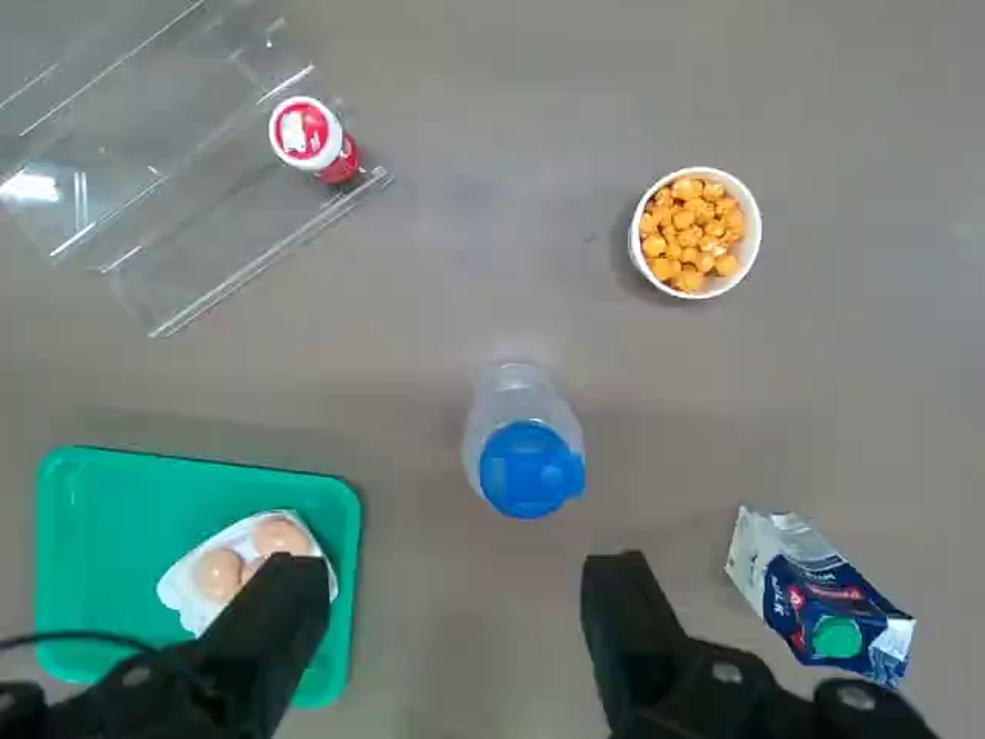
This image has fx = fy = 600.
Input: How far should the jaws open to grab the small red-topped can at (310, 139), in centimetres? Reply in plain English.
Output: About 5.3 cm.
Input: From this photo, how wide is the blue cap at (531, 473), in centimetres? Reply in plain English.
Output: I'd put it at 6.2 cm.
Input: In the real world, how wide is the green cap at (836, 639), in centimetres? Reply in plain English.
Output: My estimate is 3.8 cm.
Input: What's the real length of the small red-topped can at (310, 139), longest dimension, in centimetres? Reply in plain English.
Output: 8.1 cm, roughly.
